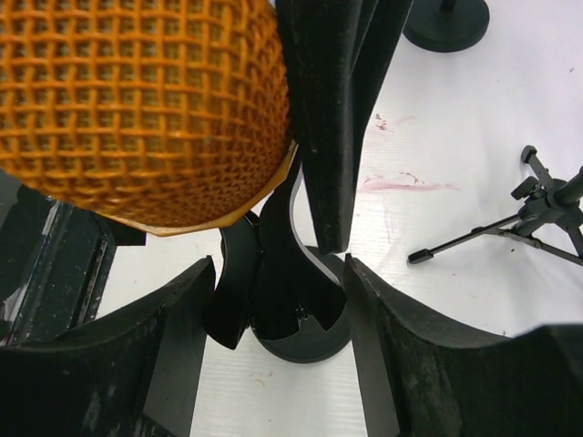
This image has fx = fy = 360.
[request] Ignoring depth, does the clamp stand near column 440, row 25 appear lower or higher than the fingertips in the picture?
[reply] higher
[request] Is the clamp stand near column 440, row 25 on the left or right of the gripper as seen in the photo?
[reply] right
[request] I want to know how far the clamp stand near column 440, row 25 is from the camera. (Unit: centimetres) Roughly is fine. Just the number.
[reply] 45
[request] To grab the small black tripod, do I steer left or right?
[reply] right
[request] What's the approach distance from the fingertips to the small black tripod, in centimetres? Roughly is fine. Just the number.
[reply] 10
